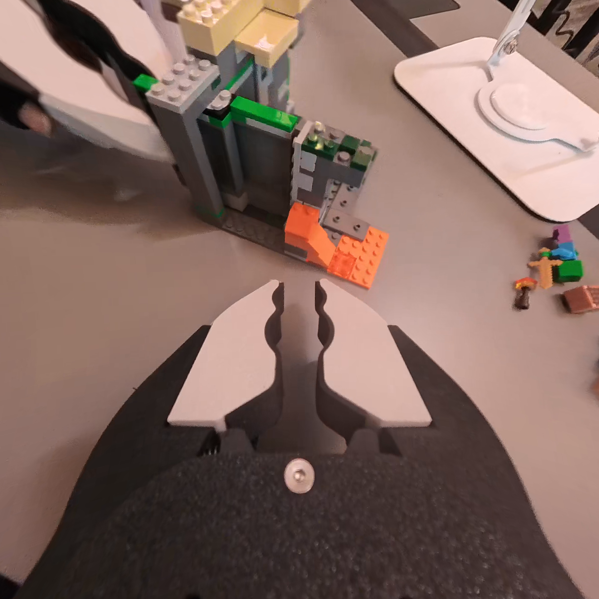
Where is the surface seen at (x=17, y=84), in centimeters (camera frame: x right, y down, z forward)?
(-11.9, -9.1, 10.6)

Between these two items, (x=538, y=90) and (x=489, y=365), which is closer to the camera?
(x=489, y=365)

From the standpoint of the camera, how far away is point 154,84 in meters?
0.12

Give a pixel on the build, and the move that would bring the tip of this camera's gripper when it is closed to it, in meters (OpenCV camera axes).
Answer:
(259, 155), offset (-0.022, -0.070, -0.006)

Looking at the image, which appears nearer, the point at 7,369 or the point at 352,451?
the point at 352,451

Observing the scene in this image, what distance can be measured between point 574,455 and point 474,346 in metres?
0.08

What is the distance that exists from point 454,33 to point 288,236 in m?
0.37

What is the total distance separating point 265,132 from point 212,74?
0.100 ft

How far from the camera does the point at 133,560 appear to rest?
4.0 cm

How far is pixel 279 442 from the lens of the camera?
13.9 cm

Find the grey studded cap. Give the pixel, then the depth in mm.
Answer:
(182, 84), 107 mm

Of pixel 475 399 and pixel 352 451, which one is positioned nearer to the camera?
pixel 352 451

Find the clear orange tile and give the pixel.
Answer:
[340, 262]

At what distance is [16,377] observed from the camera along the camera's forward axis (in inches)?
5.48

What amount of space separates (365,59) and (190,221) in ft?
0.87

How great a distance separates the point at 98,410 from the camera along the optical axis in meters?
0.14

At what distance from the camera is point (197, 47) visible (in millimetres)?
110

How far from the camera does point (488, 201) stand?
212 millimetres

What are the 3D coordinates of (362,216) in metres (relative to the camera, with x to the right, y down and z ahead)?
(0.049, -0.065, 0.197)

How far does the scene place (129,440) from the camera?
5.9 cm
